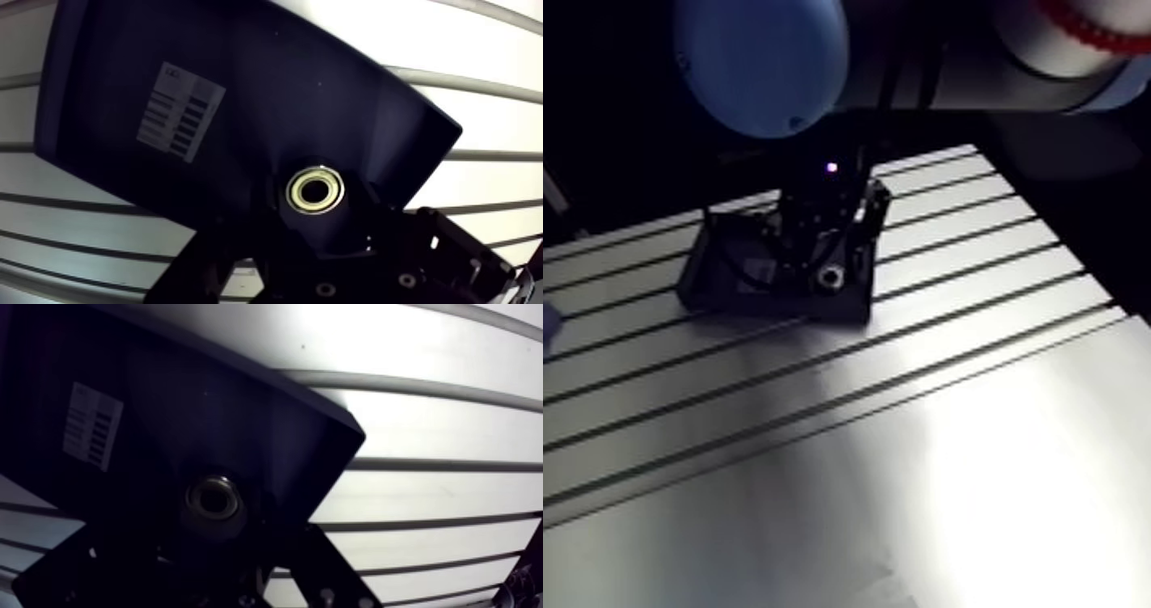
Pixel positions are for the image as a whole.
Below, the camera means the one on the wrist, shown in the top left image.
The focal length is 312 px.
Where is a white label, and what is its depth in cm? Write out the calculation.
Pixel: (179, 111)
Endpoints: (149, 99), (208, 126)
Apparent span = √((208 − 149)² + (126 − 99)²) = 65 px
True span ≈ 3.6 cm
Distance = focal length × true span ÷ apparent span = 312 × 3.6 ÷ 65 = 17.3 cm
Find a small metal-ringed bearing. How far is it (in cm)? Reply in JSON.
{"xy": [315, 190], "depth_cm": 18.1}
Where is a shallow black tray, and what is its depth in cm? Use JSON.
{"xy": [105, 72], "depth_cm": 15.0}
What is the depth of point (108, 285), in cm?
25.8
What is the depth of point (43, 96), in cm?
13.0
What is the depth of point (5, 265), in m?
0.260
